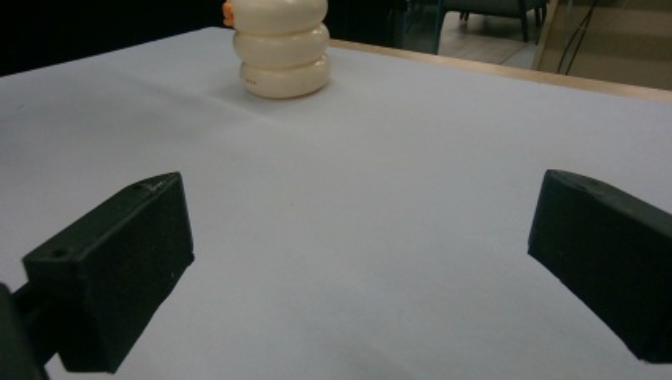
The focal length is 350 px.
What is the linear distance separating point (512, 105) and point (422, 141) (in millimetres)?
119

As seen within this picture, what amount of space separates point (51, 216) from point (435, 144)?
28.3 centimetres

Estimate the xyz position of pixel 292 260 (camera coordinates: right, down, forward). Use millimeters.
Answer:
(-24, 39, 190)

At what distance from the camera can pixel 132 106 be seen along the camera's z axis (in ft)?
1.239

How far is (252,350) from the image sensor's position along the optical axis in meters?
0.150

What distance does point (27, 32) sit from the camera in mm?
680

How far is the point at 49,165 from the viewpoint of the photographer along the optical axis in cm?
28.5

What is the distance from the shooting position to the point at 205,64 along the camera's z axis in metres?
0.489

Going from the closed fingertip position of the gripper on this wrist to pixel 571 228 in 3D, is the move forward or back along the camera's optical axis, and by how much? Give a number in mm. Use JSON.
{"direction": "back", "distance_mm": 34}

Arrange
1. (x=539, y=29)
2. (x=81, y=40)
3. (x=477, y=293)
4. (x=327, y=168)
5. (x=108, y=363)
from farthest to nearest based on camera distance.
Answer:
(x=539, y=29), (x=81, y=40), (x=327, y=168), (x=477, y=293), (x=108, y=363)

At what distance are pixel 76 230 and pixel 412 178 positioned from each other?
21.0cm

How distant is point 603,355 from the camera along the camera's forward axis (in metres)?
0.139

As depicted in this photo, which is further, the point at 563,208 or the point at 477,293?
the point at 477,293

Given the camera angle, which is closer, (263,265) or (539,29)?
(263,265)

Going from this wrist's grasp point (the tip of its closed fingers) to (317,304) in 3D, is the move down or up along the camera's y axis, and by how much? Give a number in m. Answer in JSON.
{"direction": "down", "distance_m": 0.049}

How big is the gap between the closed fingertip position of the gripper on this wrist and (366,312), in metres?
0.071

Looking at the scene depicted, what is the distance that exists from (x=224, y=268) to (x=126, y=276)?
126 mm

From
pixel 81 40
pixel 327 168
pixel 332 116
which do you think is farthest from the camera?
pixel 81 40

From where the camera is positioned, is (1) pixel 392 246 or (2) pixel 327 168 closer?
(1) pixel 392 246

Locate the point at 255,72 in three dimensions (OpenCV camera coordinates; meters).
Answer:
(-0.082, -0.122, 0.355)

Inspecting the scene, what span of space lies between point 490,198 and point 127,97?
15.92 inches

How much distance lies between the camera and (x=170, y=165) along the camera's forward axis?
0.906 feet

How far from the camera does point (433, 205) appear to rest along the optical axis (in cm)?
22.0

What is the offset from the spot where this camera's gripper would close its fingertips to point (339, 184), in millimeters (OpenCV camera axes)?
(-6, -10, 131)

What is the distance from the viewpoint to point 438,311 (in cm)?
15.9

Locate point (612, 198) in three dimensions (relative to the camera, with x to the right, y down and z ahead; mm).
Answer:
(58, 2, 71)

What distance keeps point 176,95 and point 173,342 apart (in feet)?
1.052
